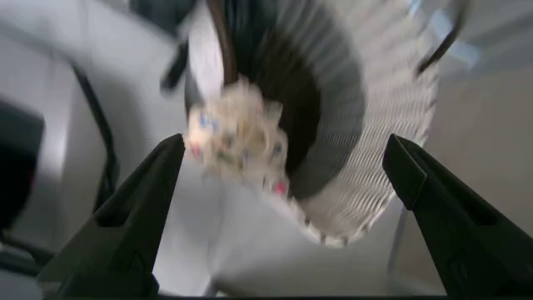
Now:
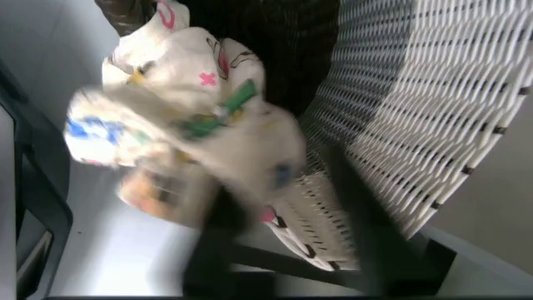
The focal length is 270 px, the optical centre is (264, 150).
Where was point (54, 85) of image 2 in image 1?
[112, 142]
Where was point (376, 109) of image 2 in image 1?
[347, 156]
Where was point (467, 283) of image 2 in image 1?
out of view
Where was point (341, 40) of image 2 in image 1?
[323, 117]
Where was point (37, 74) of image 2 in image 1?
[103, 133]
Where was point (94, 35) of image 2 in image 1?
[148, 109]
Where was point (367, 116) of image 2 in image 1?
[342, 161]
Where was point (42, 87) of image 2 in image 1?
[104, 142]
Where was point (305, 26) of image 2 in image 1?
[297, 109]
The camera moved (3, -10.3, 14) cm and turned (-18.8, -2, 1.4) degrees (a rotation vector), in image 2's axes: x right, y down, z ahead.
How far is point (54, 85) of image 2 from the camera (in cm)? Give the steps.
Same point in image 1: (112, 142)
Lens distortion: small
Corrected for the turn = (112, 142) rotated by (18.8, 2, -1.4) degrees = (114, 54)
Parallax in x = 114 - 54 = 60 px
Pixels from centre = 114 - 264 = -150 px
Depth = (focal length * move right - pixels from centre * move ahead) / parallax = (270 * 3 - (-150) * 14) / 60 = (810 - (-2100)) / 60 = 2910 / 60 = 48.5 cm
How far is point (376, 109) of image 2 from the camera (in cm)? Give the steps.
Same point in image 1: (347, 156)
Lens distortion: small
Corrected for the turn = (347, 156) rotated by (18.8, 2, -1.4) degrees = (361, 62)
Parallax in y = 62 - 109 = -47 px
Pixels from centre = 62 - 150 = -88 px
Depth = (focal length * move down - pixels from centre * move ahead) / parallax = (270 * (-10.3) - (-88) * 14) / (-47) = (-2781 - (-1232)) / (-47) = -1549 / (-47) = 33.0 cm
